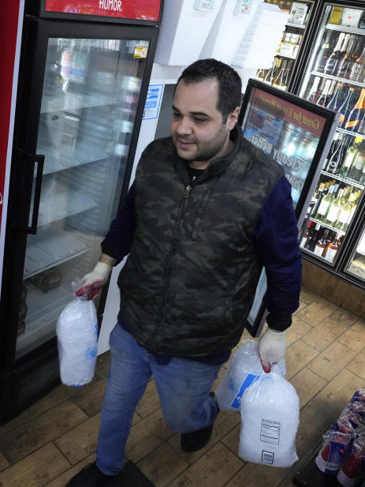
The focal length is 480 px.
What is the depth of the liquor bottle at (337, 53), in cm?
429.7
